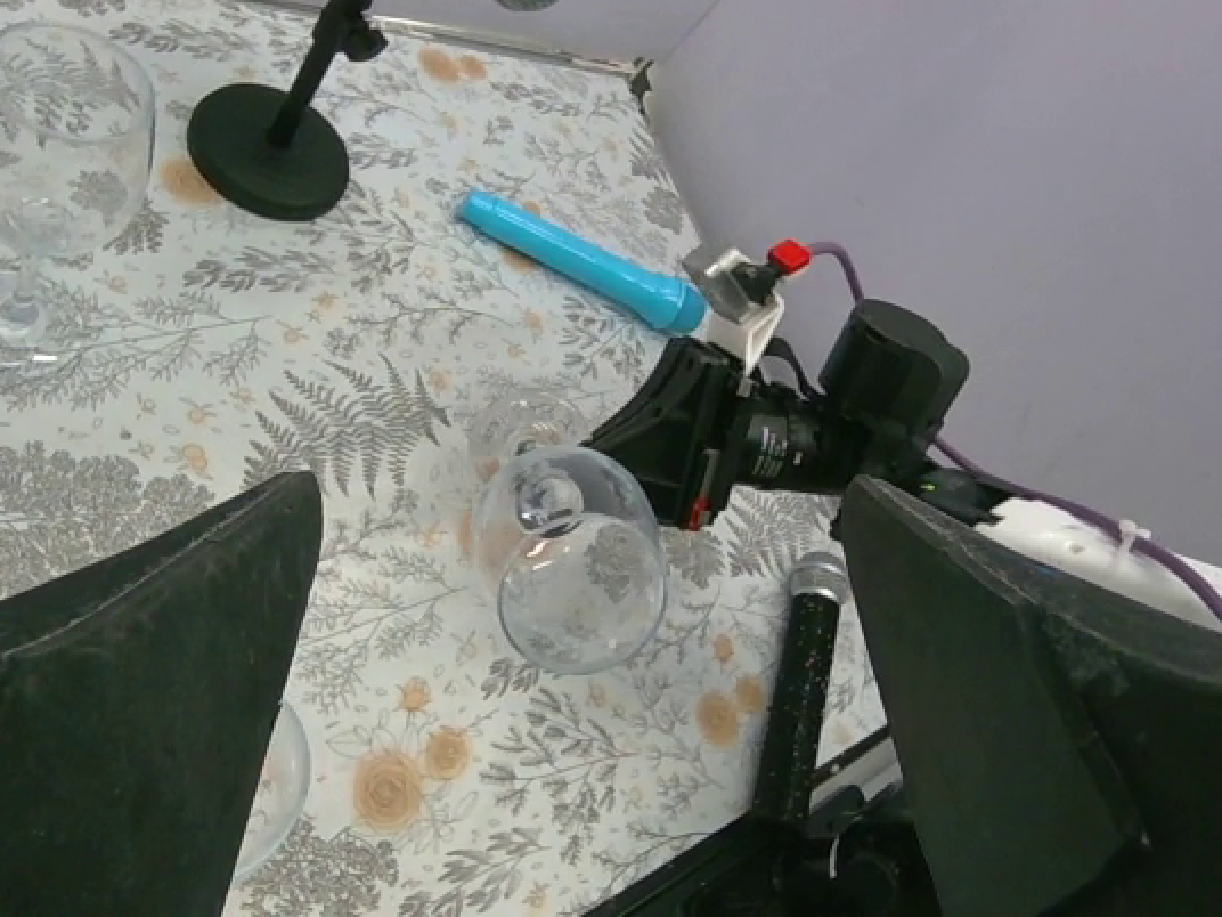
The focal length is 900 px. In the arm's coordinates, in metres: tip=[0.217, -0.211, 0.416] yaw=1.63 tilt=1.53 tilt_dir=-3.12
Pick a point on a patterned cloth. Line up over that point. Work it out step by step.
Patterned cloth: at (489, 794)
Going straight down, the gripper lands at: (81, 843)
Error right in the image ≈ 0.210 m
Error up in the image ≈ 0.049 m
Image right, in the arm's axes = (cos(yaw), sin(yaw)) = (cos(1.63), sin(1.63)) = (-0.059, 0.998)
Image up, in the arm's axes = (-sin(yaw), cos(yaw)) = (-0.998, -0.059)
Move = error right × image right + error up × image up = 0.210 × (-0.059, 0.998) + 0.049 × (-0.998, -0.059) = (-0.061, 0.207) m
Target = tip + move = (0.217, -0.211) + (-0.061, 0.207) = (0.156, -0.004) m
Distance to move = √((-0.061)² + 0.207²) = 0.216 m
Lined up to begin with (within 0.02 m)? 0.216 ≥ 0.02, so no
